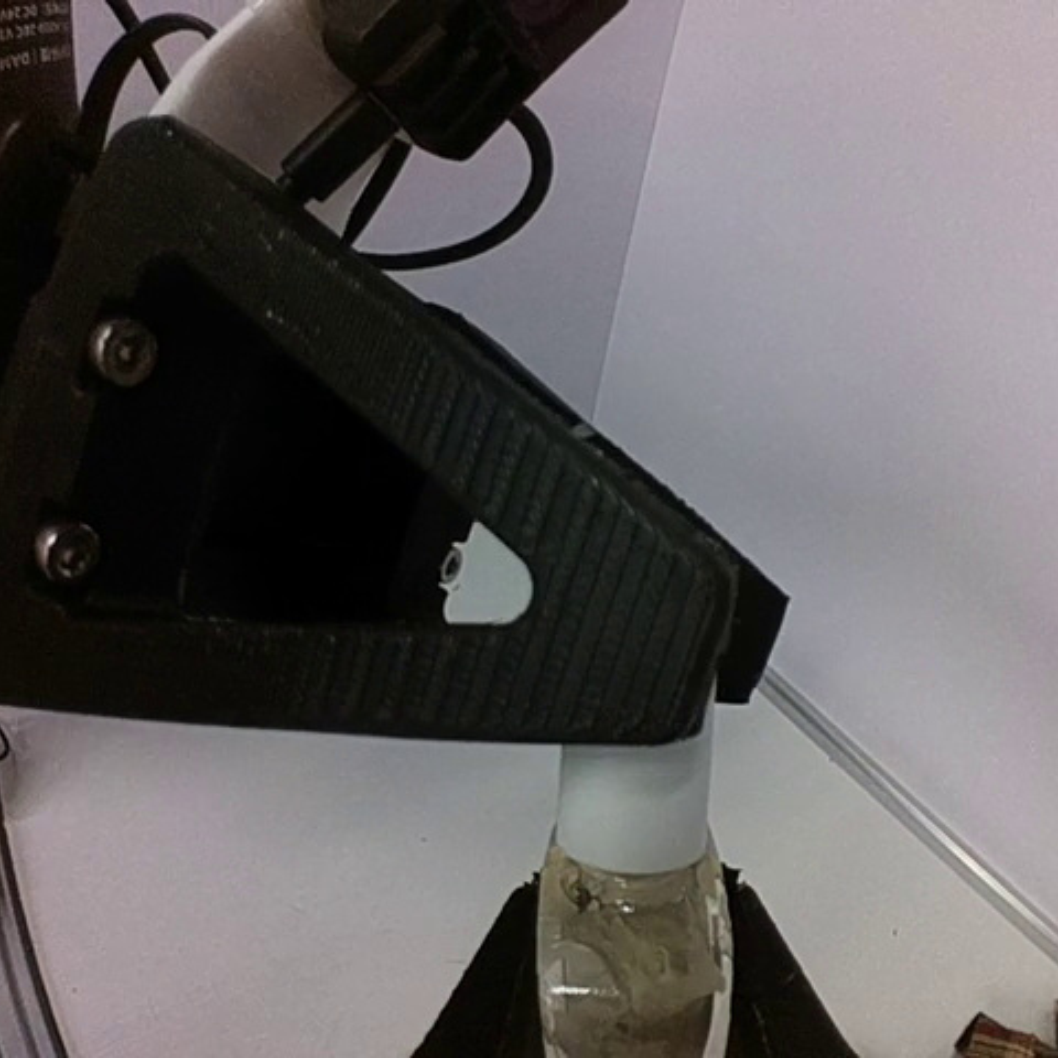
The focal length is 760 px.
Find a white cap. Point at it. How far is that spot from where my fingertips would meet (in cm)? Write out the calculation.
Where the fingertips would meet: at (652, 910), depth ≈ 9.4 cm
White cap: at (635, 805), depth ≈ 7.5 cm
Forward = object depth − fingertip depth = 7.5 − 9.4 = -1.9 cm
Right of the fingertips ≈ -0.2 cm
Down from the fingertips ≈ -2.3 cm
Straight-line distance = √(forward² + right² + down²) = √((-1.9)² + (-0.2)² + (-2.3)²) = 3.0 cm
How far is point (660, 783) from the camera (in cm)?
7.5
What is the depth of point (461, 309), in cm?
73.7
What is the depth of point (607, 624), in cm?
6.1
